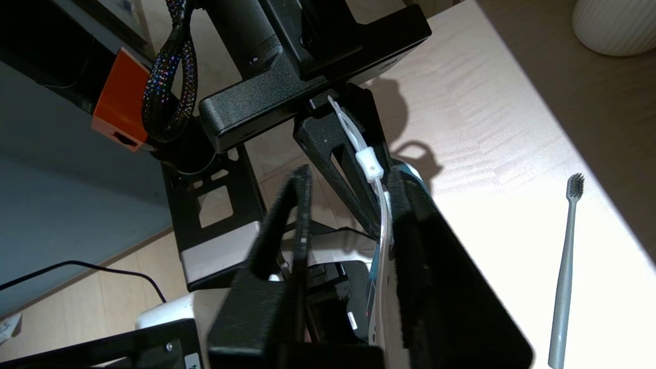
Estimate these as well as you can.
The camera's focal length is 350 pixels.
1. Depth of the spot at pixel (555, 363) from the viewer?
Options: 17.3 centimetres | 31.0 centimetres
31.0 centimetres
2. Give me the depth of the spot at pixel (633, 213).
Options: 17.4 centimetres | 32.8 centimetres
32.8 centimetres
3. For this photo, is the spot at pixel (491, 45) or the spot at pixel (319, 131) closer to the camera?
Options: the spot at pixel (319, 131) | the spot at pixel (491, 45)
the spot at pixel (319, 131)
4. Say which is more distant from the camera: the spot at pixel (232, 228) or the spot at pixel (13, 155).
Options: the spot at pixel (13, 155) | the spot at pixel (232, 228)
the spot at pixel (13, 155)
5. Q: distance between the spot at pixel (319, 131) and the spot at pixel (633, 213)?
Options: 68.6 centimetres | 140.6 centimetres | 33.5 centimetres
33.5 centimetres
